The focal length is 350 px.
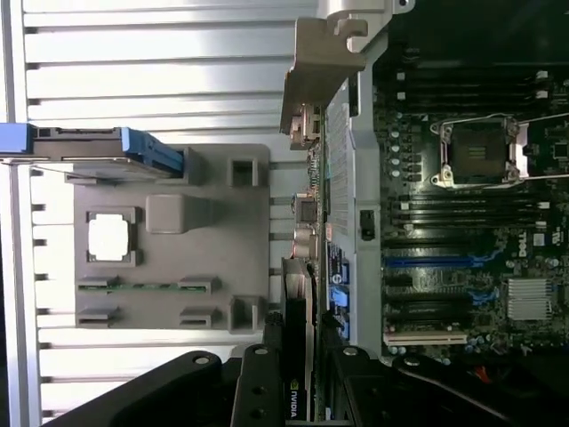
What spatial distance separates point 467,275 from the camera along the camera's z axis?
0.379 m

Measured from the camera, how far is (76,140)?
0.239 meters

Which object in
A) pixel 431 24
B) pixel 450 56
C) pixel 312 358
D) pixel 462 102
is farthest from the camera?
pixel 462 102

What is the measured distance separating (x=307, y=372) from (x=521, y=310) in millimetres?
353

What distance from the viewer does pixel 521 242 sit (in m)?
0.377

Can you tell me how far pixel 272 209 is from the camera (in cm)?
40.1

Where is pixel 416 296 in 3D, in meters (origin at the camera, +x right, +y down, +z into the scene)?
(0.144, 0.086, 0.379)

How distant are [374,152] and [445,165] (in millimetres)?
188

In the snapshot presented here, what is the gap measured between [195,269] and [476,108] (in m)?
0.354

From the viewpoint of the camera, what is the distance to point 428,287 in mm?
379

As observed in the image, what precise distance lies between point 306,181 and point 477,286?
22.0 cm

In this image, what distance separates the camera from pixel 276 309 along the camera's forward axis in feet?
1.320

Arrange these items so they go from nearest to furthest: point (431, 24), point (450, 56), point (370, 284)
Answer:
point (370, 284) < point (431, 24) < point (450, 56)

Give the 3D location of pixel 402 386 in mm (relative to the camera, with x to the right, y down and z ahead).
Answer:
(33, 46, 95)

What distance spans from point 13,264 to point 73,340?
108 millimetres

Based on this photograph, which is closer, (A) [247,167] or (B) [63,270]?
(A) [247,167]

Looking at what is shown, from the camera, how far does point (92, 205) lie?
391mm

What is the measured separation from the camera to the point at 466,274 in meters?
0.379

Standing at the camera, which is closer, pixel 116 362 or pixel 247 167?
pixel 247 167

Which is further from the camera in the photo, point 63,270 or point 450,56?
point 63,270

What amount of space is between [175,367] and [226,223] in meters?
0.306

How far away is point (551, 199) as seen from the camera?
1.233ft

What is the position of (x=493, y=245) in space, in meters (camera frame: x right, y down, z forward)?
(0.228, 0.030, 0.377)
